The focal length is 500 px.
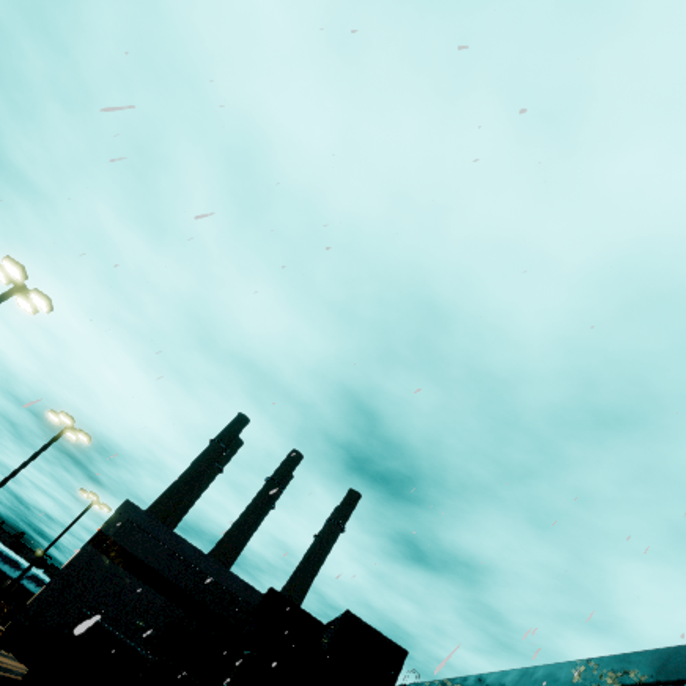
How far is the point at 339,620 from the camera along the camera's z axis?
56.3 feet

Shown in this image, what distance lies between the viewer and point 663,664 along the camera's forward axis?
544 inches

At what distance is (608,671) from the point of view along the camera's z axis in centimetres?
1569

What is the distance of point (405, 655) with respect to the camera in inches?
647

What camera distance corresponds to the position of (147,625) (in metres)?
31.6

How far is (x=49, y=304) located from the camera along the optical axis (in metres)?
18.0

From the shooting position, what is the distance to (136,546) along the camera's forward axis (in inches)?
1339

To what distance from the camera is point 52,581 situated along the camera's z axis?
31.6 m

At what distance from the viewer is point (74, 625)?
15.0 m
